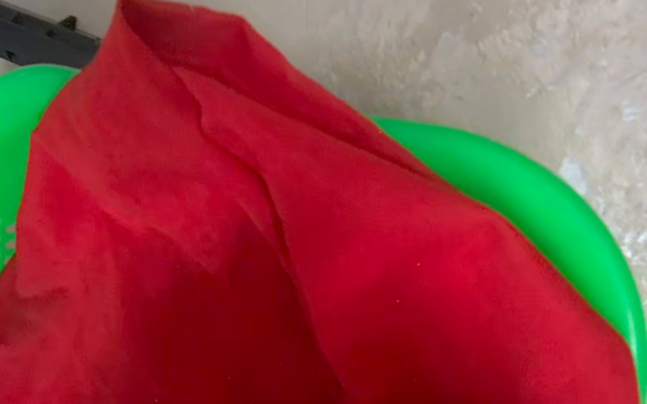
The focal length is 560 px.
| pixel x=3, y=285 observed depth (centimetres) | 22.0 |
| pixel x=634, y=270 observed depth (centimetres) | 24.5 |
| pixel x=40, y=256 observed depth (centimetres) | 20.9 |
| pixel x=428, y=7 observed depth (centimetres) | 25.9 |
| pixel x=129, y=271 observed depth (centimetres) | 21.2 |
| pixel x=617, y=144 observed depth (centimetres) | 24.4 |
